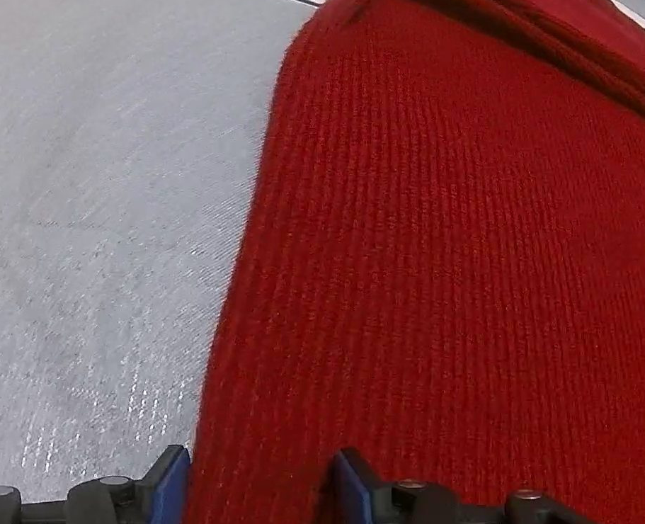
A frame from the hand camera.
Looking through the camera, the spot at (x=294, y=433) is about 6 in away.
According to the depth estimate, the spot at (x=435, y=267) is 8 in from the camera.
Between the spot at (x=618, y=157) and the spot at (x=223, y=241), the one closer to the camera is the spot at (x=223, y=241).
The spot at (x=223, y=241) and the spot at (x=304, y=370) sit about 2 in from each other.
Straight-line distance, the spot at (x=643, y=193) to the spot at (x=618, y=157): 1 in.
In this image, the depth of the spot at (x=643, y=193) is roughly 11 in.
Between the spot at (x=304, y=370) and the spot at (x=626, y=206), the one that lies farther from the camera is the spot at (x=626, y=206).
